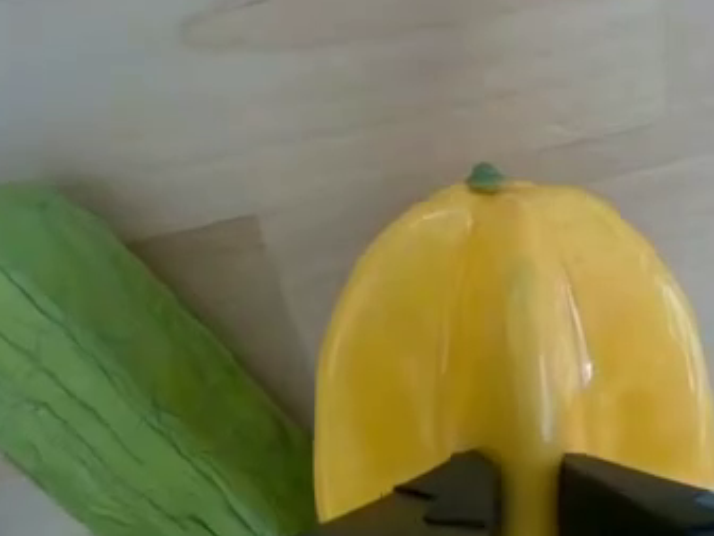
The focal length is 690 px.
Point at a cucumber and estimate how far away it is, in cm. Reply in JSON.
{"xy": [13, 311], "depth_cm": 11.8}
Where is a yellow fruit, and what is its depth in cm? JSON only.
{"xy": [515, 343], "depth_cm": 9.9}
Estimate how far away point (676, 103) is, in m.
0.137
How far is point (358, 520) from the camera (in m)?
0.063
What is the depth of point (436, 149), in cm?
13.8
